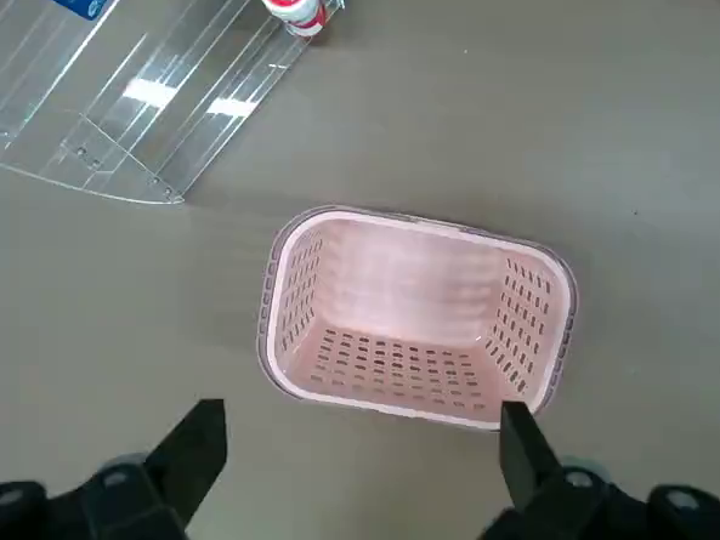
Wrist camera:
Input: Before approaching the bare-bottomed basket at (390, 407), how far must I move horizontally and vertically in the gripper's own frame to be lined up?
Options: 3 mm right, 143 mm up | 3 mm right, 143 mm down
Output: 3 mm right, 143 mm down
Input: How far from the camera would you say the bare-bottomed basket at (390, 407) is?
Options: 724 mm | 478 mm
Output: 478 mm
